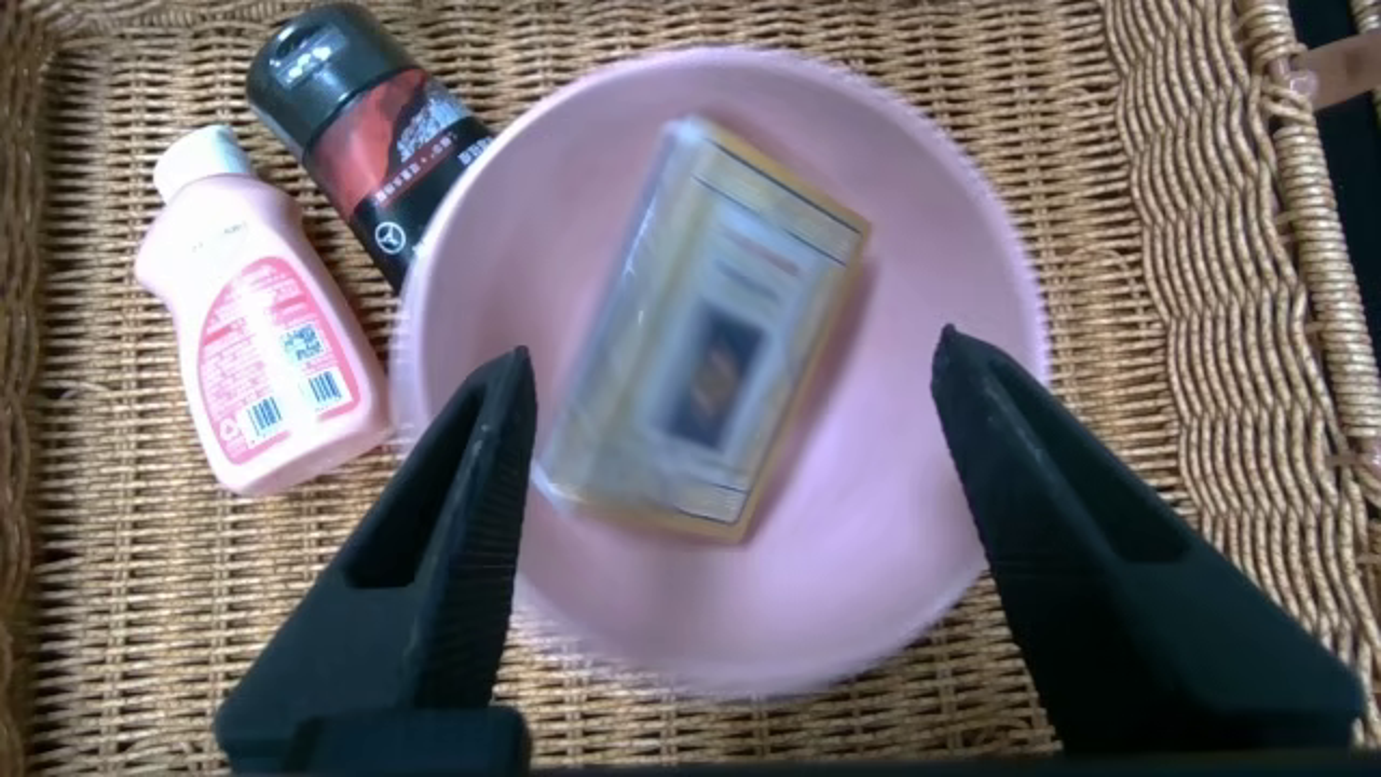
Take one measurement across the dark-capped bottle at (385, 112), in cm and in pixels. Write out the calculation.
True size ≈ 4.6 cm
Edges: (315, 182), (427, 71)
Size in pixels = √((427 - 315)² + (182 - 71)²) = 158 px
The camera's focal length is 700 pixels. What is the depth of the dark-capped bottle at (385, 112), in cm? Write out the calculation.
Depth = focal length × true size / size in pixels = 700 × 4.6 / 158 = 20.4 cm
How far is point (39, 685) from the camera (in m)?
0.21
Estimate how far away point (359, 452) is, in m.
0.22
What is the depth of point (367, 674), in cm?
6.6
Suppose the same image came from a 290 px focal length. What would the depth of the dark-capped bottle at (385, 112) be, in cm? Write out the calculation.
Depth = focal length × true size / size in pixels = 290 × 4.6 / 158 = 8.4 cm
